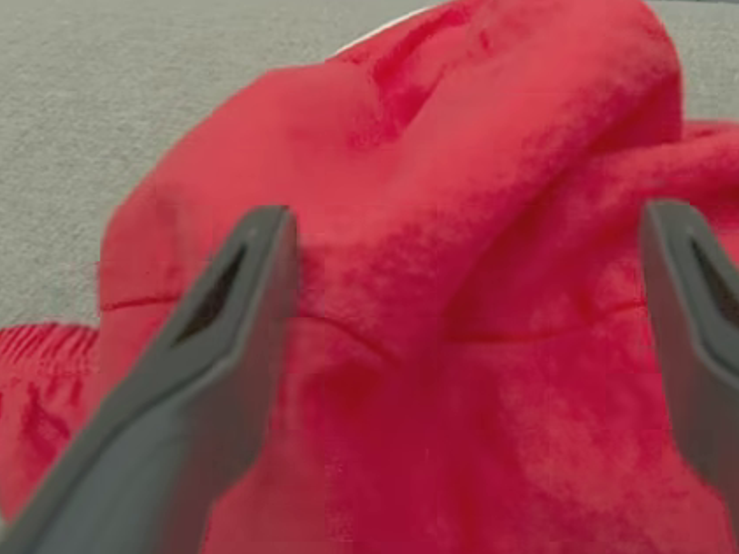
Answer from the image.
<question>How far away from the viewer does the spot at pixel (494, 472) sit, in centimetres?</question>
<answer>About 13.9 centimetres from the camera.</answer>
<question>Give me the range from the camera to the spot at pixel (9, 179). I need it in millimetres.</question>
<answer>The spot at pixel (9, 179) sits about 315 millimetres away.</answer>
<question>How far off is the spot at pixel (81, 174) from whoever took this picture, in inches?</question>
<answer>About 12.1 inches from the camera.</answer>
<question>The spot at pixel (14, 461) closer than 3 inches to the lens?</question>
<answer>No</answer>
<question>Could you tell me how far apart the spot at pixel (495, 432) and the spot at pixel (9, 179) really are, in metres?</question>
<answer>Estimated: 0.236 metres.</answer>
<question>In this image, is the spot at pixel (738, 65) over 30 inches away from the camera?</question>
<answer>No</answer>
